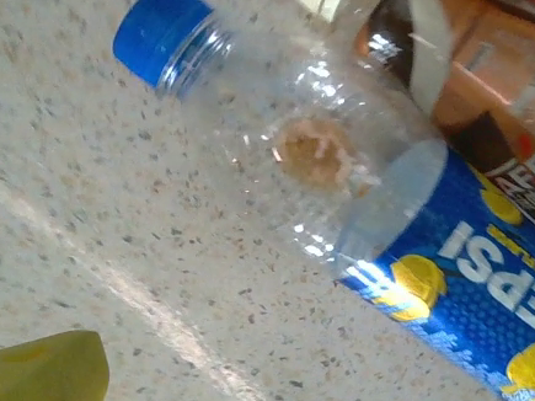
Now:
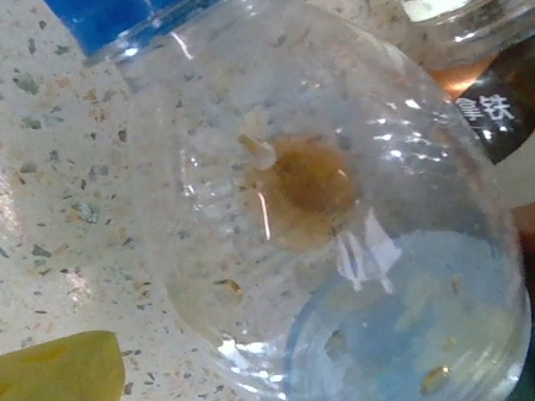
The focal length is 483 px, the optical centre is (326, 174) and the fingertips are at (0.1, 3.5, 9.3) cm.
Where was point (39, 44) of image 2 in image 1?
[146, 112]
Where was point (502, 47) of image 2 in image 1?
[369, 12]
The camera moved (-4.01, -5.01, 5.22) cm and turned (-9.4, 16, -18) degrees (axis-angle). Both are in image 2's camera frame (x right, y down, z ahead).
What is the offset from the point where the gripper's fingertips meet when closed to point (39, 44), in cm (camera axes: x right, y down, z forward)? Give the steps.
Match in image 1: (146, 112)
Lens distortion: small
Without the rotation = (146, 112) rotated by (9.4, -16, 18) degrees = (8, -76)
Shift in y = -76 − 44 = -120 px
Pixels from centre = -76 − 174 = -250 px
Depth = (focal length × move down − pixels from centre × move ahead) / shift = (483 × (-5.01) − (-250) × 5.22) / (-120) = (-2419.83 − (-1305)) / (-120) = -1114.83 / (-120) = 9.3 cm
Right of the camera = (x − centre x) × depth / focal length = (39 − 326) × 9.3 / 483 = -5.5 cm
Down from the camera = (y − centre y) × depth / focal length = (44 − 174) × 9.3 / 483 = -2.5 cm
Offset = (right, down, depth) − fingertips = (-5.5, -2.5, 9.3) − (0.1, 3.5, 9.3) = (-5.6, -6.0, 0.0) cm
Between the fingers? no
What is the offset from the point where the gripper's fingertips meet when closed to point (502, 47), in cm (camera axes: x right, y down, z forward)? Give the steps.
Match in image 1: (369, 12)
Lens distortion: small
Without the rotation = (369, 12) rotated by (9.4, -16, 18) degrees = (298, -80)
Shift in x = 298 − 502 = -204 px
Pixels from centre = 298 − 326 = -28 px
Depth = (focal length × move right − pixels from centre × move ahead) / shift = (483 × (-4.01) − (-28) × 5.22) / (-204) = (-1936.83 − (-146.16)) / (-204) = -1790.67 / (-204) = 8.8 cm
Right of the camera = (x − centre x) × depth / focal length = (502 − 326) × 8.8 / 483 = 3.2 cm
Down from the camera = (y − centre y) × depth / focal length = (47 − 174) × 8.8 / 483 = -2.3 cm
Offset = (right, down, depth) − fingertips = (3.2, -2.3, 8.8) − (0.1, 3.5, 9.3) = (3.1, -5.8, -0.5) cm
Between the fingers? no
